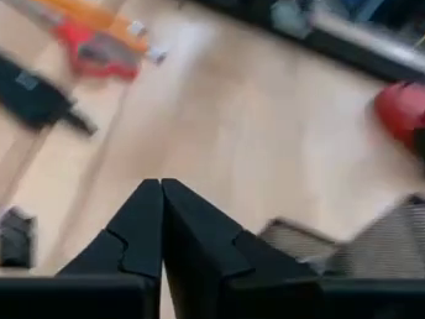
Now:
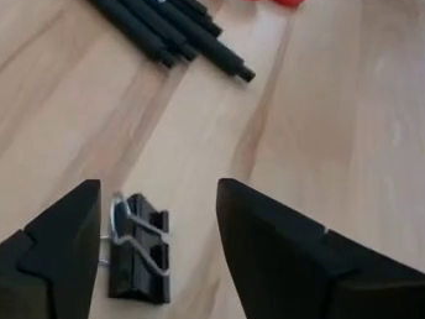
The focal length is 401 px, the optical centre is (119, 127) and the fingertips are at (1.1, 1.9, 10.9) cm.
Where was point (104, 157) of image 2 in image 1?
out of view
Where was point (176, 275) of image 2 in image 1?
[41, 250]
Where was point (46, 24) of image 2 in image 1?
out of view
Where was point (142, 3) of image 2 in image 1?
[20, 89]
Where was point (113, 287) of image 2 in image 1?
[0, 261]
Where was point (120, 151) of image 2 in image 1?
[5, 186]
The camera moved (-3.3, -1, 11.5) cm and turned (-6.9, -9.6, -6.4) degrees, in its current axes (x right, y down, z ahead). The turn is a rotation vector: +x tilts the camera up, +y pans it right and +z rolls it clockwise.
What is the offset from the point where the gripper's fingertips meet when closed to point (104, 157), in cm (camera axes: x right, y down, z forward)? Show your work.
In image 1: out of view, so can't triangulate
Estimated depth ≈ 16.5 cm
Right of the camera = (x - centre x) * depth / focal length = (104 - 119) * 16.5 / 401 = -0.6 cm
Down from the camera = (y - centre y) * depth / focal length = (157 - 127) * 16.5 / 401 = 1.2 cm
Offset = (right, down, depth) - fingertips = (-0.6, 1.2, 16.5) - (1.1, 1.9, 10.9) = (-1.7, -0.7, 5.6) cm
Would closing now pinch that exact spot? no
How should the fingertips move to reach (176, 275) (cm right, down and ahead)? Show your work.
In image 1: (41, 250)
Lens distortion: small
With the camera's turn undone = (41, 250) rotated by (6.9, 9.6, 6.4) degrees = (100, 192)
Parallax in y = 192 - 275 = -83 px
Pixels from centre = 192 - 127 = 65 px
Depth = (focal length * move down - pixels from centre * move ahead) / parallax = (401 * (-1) - 65 * 11.5) / (-83) = (-401 - 747.5) / (-83) = -1148.5 / (-83) = 13.8 cm
Right of the camera = (x - centre x) * depth / focal length = (176 - 119) * 13.8 / 401 = 2.0 cm
Down from the camera = (y - centre y) * depth / focal length = (275 - 127) * 13.8 / 401 = 5.1 cm
Offset = (right, down, depth) - fingertips = (2.0, 5.1, 13.8) - (1.1, 1.9, 10.9) = (0.9, 3.2, 2.9) cm
Would closing now pinch that exact spot? no
